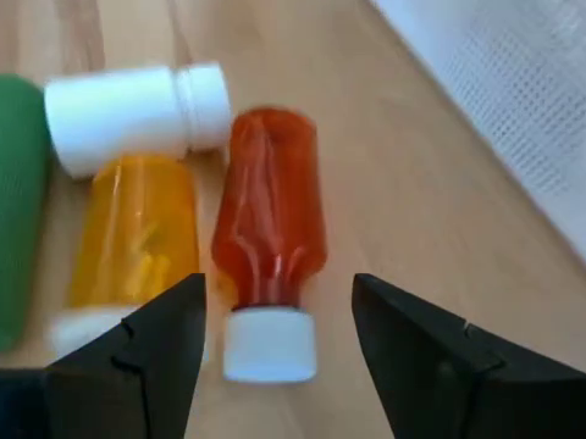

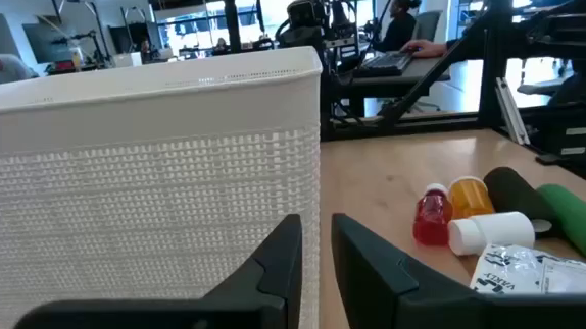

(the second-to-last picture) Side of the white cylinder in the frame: left.
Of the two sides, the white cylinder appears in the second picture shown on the right.
